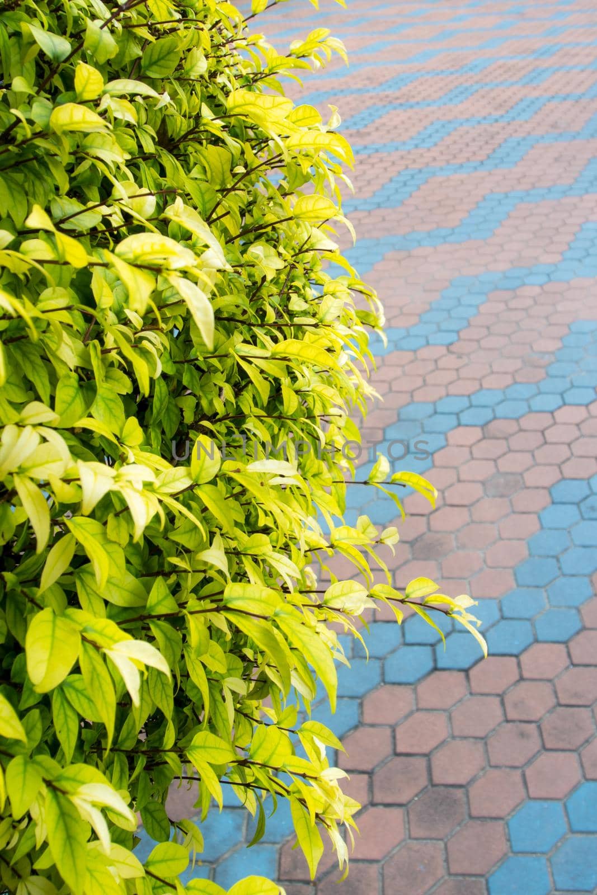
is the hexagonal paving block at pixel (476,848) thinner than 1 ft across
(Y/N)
Y
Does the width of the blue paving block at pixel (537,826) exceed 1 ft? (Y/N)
N
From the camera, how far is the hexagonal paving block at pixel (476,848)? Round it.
~11 ft
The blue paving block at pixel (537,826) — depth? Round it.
~11 ft
